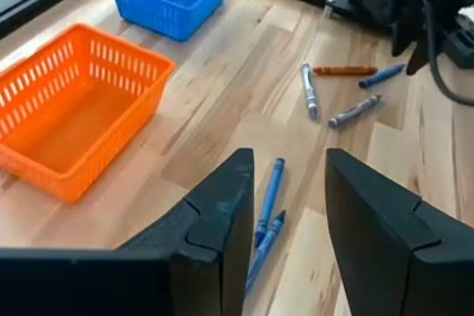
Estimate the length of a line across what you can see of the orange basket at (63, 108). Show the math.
Actual span ≈ 11.6 cm
Opposite edges: (20, 60), (122, 149)
Span in the image = sqrt((122 - 20)^2 + (149 - 60)^2) = 135 px
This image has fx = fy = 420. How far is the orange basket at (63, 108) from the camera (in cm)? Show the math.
Distance = focal length * actual span / span in the image = 420 * 11.6 / 135 = 36.1 cm
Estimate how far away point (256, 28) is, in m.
0.555
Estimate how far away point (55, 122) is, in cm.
37.8
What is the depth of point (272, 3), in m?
0.611
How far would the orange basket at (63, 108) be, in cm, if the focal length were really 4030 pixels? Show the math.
Distance = focal length * actual span / span in the image = 4030 * 11.6 / 135 = 346.3 cm
